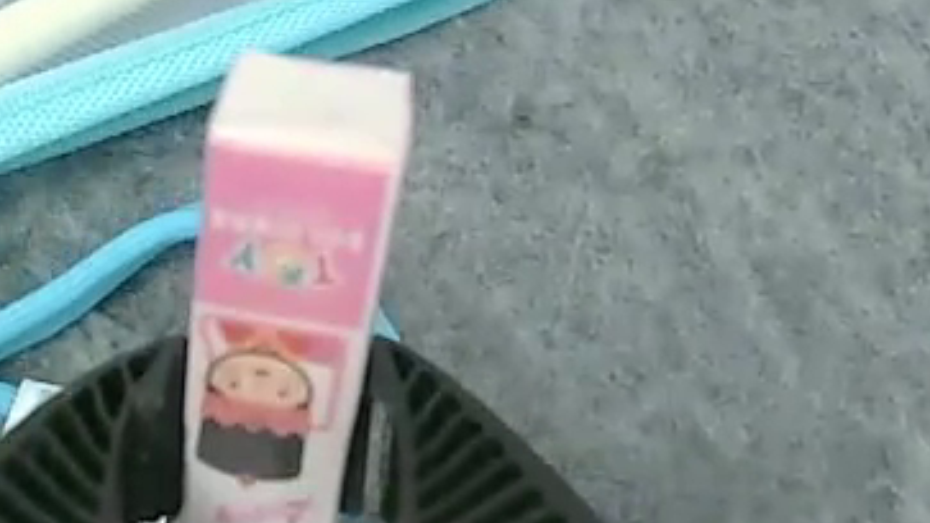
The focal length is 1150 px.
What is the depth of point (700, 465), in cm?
22.3
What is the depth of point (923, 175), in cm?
27.1
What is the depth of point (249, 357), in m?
0.113
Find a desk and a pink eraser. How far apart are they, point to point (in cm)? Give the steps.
Desk: pixel (833, 75), depth ~ 27.7 cm
Pink eraser: pixel (301, 206), depth ~ 10.3 cm
Difference across the image ~ 12.4 cm
Depth difference = 27.7 - 10.3 = 17.4 cm
Distance = sqrt(difference across the image**2 + depth difference**2) = sqrt(12.4**2 + 17.4**2) = 21.4 cm
